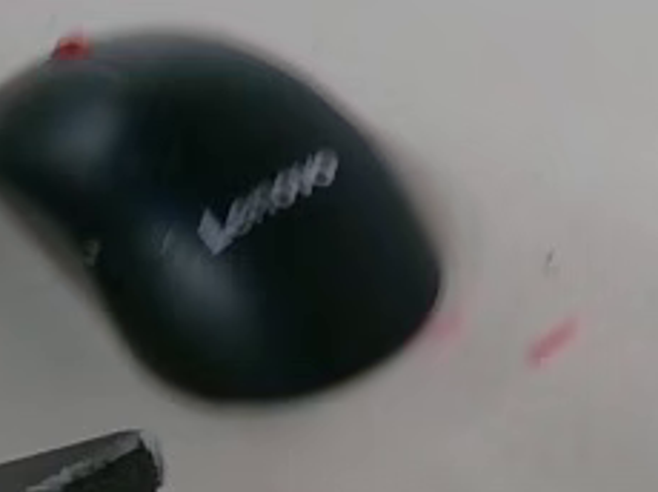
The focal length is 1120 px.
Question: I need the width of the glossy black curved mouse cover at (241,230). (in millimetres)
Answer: 55 mm

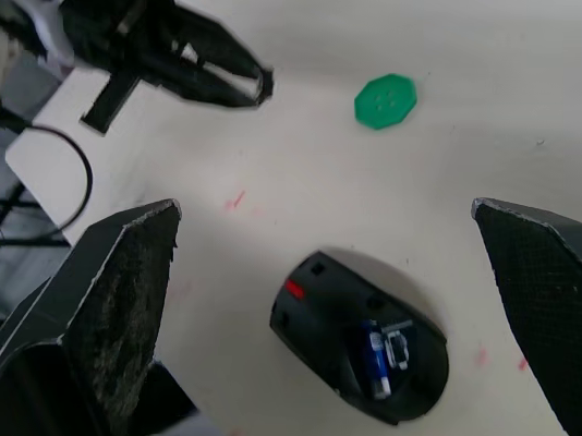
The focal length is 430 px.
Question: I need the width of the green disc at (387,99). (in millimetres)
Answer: 43 mm

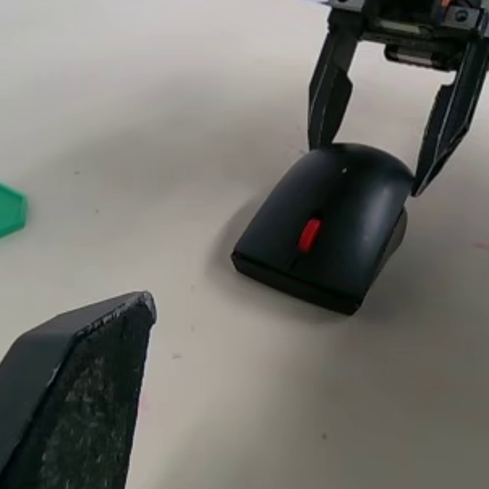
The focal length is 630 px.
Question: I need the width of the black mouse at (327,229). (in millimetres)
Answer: 59 mm

